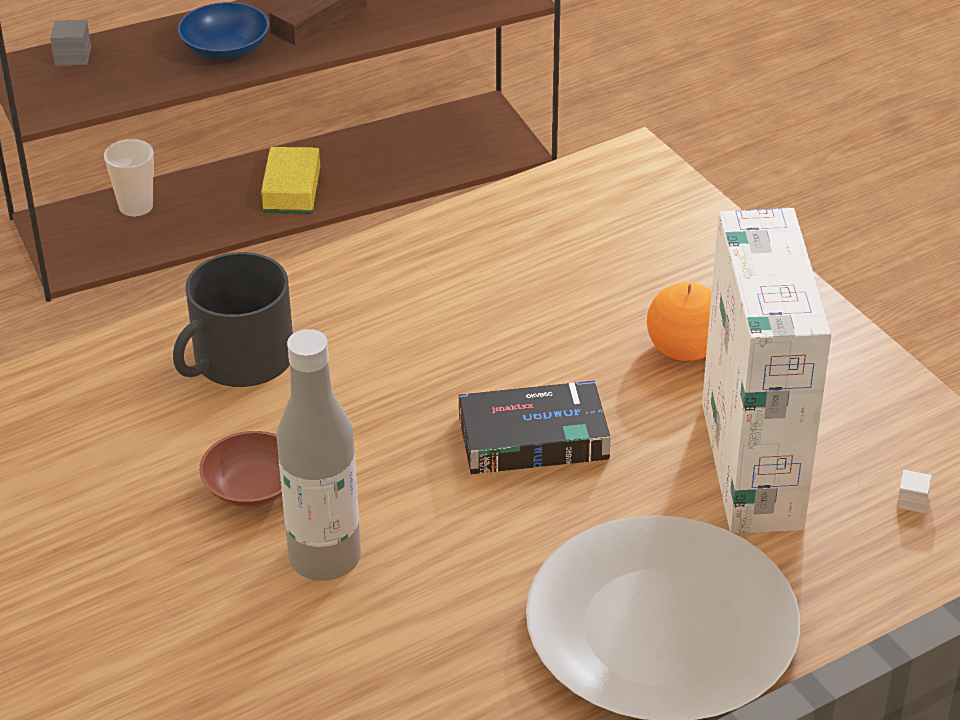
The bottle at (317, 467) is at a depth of 1.6 m.
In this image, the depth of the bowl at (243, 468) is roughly 1.8 m.
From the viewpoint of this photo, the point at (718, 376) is 1.8 m away.
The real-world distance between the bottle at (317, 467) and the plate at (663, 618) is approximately 0.3 m.
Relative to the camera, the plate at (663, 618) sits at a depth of 1.7 m.
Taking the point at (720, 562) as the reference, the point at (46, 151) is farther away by 1.5 m.
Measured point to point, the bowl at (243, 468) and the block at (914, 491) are 0.6 m apart.
